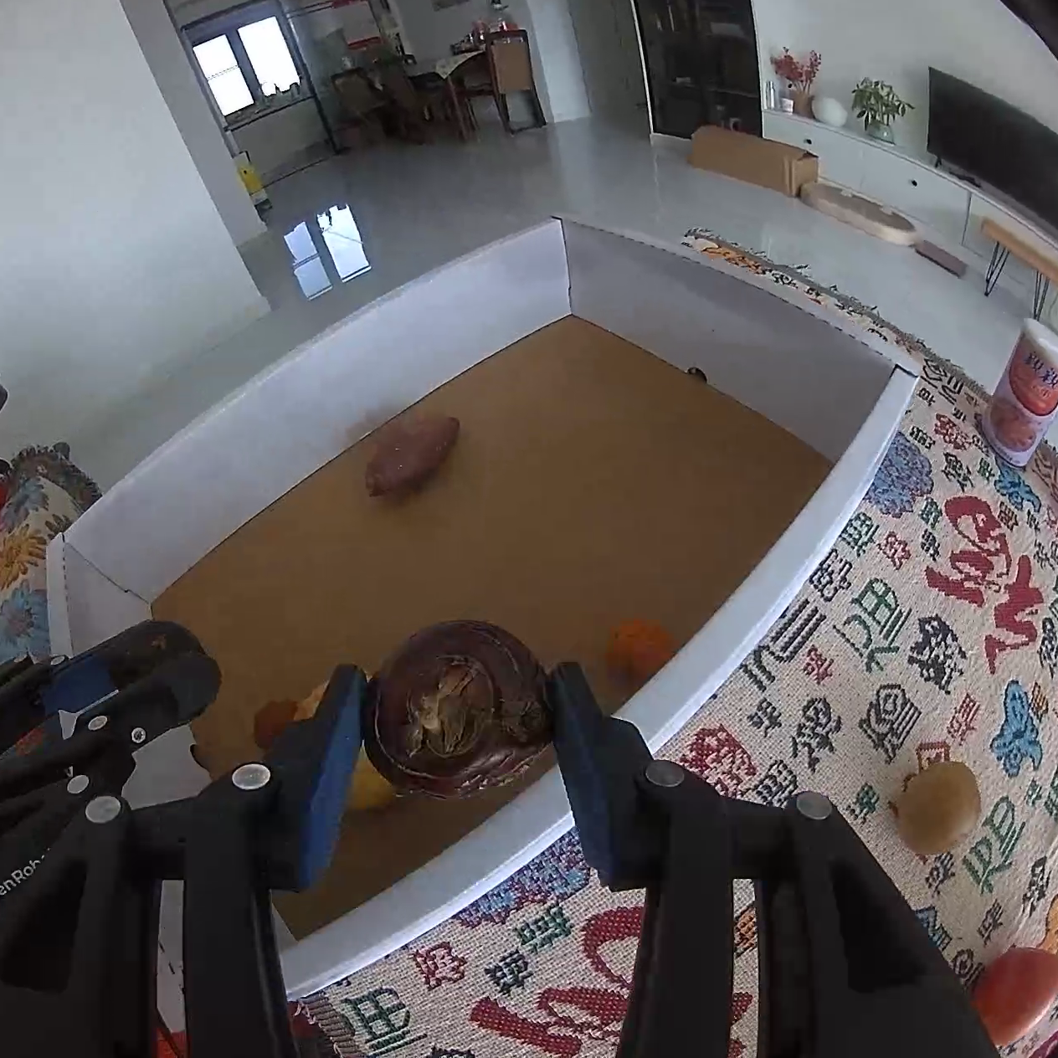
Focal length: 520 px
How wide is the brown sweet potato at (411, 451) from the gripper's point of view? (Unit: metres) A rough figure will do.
About 0.05 metres.

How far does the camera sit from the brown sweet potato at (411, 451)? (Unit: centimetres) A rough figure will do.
About 33 centimetres.

